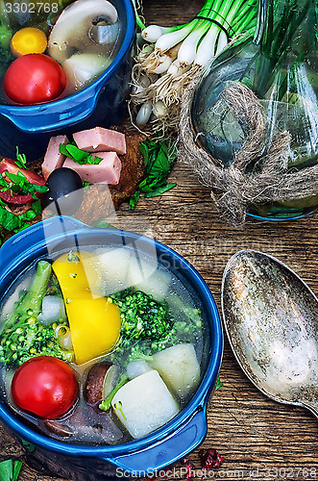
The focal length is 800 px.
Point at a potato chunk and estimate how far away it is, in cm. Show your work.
Position in the image: (144, 404)
Endpoints: (124, 425), (164, 384)
Apparent span = √((164 - 124)² + (425 - 384)²) = 57 px
True span ≈ 2.5 cm
Distance from the camera = focal length × true span / apparent span = 800 × 2.5 / 57 = 35.1 cm
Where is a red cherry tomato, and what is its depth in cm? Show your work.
Position in the image: (44, 387)
Endpoints: (12, 379), (76, 395)
Apparent span = √((76 - 12)² + (395 - 379)²) = 66 px
True span ≈ 2.8 cm
Distance from the camera = focal length × true span / apparent span = 800 × 2.8 / 66 = 33.9 cm
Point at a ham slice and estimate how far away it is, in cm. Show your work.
Position in the image: (99, 169)
Endpoints: (63, 166), (120, 169)
Apparent span = √((120 - 63)² + (169 - 166)²) = 57 px
True span ≈ 2.9 cm
Distance from the camera = focal length × true span / apparent span = 800 × 2.9 / 57 = 40.7 cm
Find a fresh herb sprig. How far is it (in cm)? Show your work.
Position in the image: (155, 169)
Endpoints: (133, 208), (164, 140)
Apparent span = √((164 - 133)² + (208 - 140)²) = 75 px
True span ≈ 4.0 cm
Distance from the camera = focal length × true span / apparent span = 800 × 4.0 / 75 = 42.7 cm
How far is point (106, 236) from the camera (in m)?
0.379
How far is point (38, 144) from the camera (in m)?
0.425
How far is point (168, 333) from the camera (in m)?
0.374
